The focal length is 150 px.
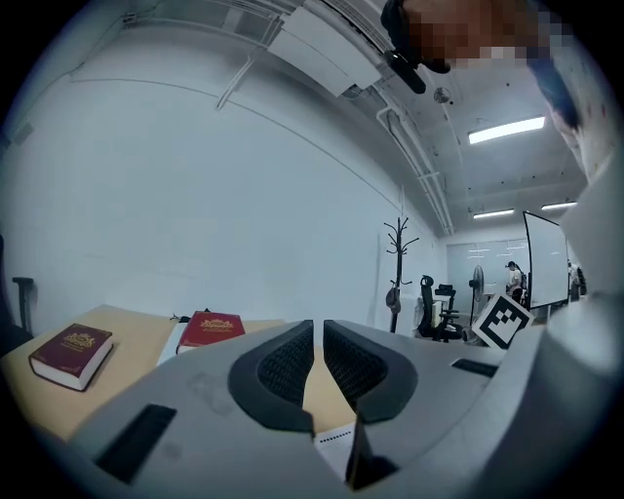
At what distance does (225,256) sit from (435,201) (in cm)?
353.6

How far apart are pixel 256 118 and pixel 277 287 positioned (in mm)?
1160

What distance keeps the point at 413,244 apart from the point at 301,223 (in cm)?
232.4

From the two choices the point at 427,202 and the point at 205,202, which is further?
the point at 427,202

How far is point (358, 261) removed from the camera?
131.1 centimetres

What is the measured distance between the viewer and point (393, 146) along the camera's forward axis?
2.14 metres

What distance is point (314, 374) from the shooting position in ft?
1.17

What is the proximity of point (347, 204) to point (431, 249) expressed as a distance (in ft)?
11.49

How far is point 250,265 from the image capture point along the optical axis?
750 millimetres

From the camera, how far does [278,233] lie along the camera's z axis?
86.0cm

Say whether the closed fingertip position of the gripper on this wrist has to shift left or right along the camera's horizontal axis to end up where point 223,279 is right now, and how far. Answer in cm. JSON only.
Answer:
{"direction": "left", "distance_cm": 46.4}

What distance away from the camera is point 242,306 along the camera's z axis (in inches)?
27.79

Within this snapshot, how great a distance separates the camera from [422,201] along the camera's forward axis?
306.5 centimetres

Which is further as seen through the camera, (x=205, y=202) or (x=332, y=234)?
(x=332, y=234)

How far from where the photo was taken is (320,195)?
108.3 cm

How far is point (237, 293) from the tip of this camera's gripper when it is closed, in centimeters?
73.8

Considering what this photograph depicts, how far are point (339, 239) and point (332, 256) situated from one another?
16.4 cm

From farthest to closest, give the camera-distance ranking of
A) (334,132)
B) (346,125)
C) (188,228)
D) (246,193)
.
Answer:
1. (346,125)
2. (334,132)
3. (246,193)
4. (188,228)

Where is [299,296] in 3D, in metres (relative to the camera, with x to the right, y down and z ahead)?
(-0.096, 0.308, 0.921)

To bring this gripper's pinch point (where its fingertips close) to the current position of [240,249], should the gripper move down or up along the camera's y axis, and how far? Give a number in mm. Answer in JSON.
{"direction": "up", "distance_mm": 55}

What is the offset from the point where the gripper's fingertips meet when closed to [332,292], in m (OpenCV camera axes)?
(0.131, 0.282, 0.986)

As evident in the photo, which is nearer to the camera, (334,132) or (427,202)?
(334,132)

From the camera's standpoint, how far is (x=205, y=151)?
0.61 metres

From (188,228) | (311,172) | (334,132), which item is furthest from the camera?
(334,132)

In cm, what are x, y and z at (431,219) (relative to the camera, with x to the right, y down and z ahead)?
(333.5, -84.5, 353.0)

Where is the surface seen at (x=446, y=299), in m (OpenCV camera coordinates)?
(2.387, 0.921, 2.075)

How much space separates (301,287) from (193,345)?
2.386ft
